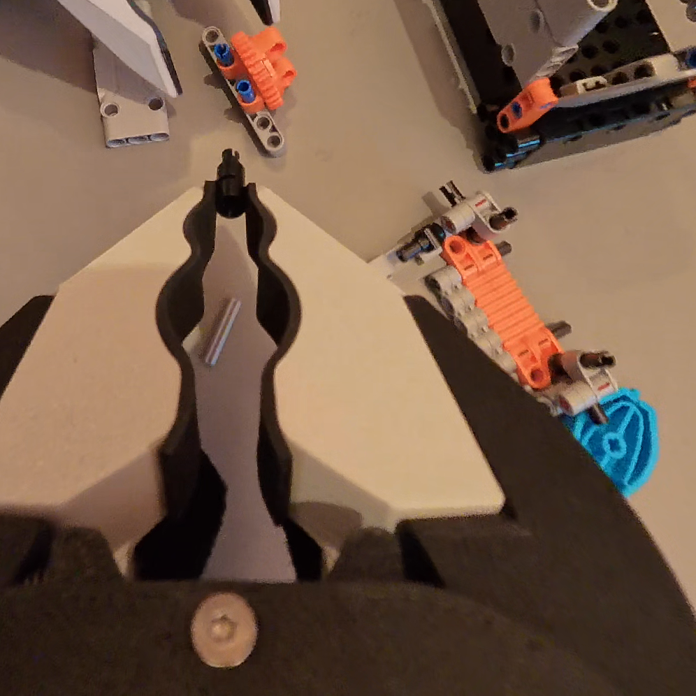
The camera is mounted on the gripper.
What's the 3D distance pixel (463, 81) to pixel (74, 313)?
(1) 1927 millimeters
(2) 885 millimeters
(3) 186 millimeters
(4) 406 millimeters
3
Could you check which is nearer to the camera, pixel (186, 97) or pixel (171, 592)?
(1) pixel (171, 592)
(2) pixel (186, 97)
1
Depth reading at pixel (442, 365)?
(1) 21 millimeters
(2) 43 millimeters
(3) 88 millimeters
3
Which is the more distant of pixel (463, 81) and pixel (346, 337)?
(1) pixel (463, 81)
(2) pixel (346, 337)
1
